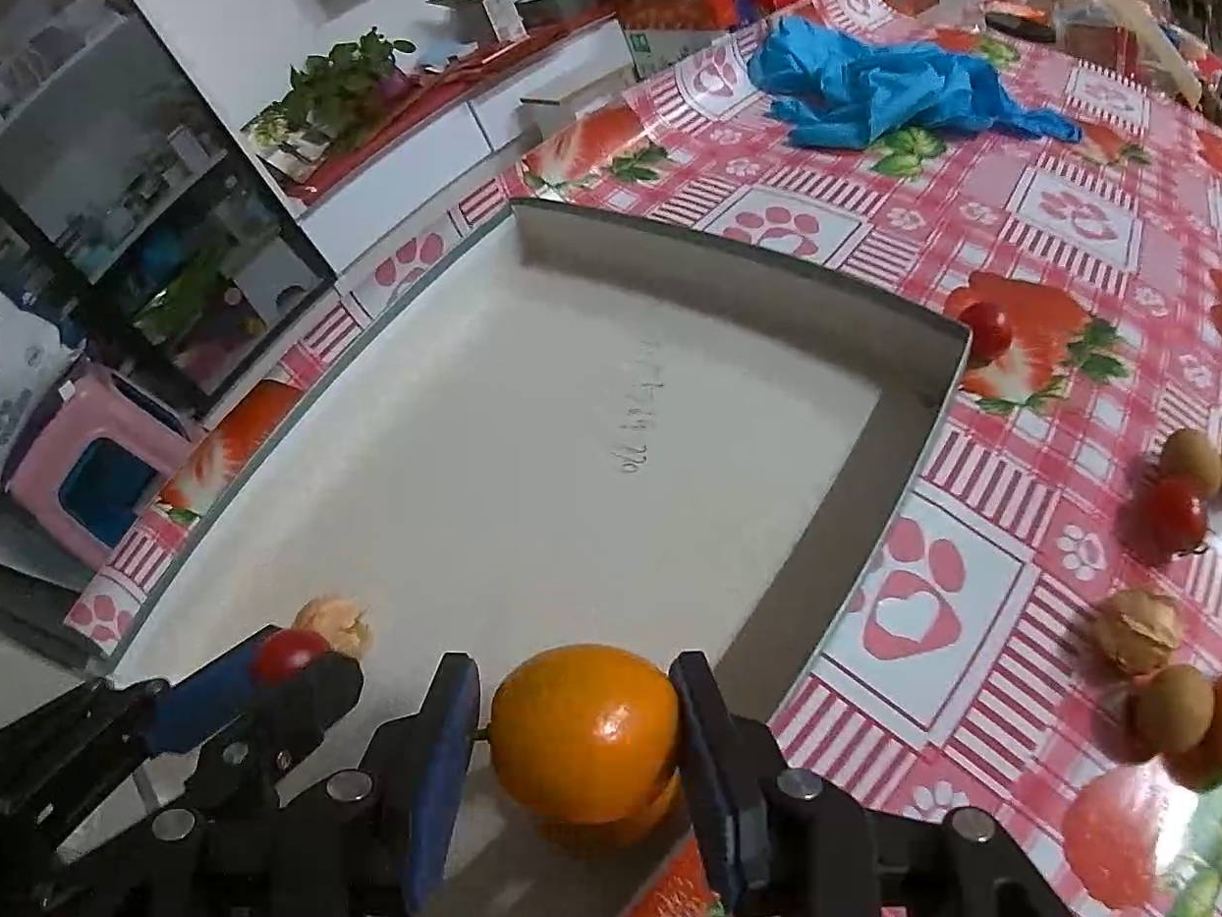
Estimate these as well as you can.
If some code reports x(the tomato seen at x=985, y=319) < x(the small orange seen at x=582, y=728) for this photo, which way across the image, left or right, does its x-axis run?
left
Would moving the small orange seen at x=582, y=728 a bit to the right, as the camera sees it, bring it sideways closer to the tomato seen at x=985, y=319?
yes
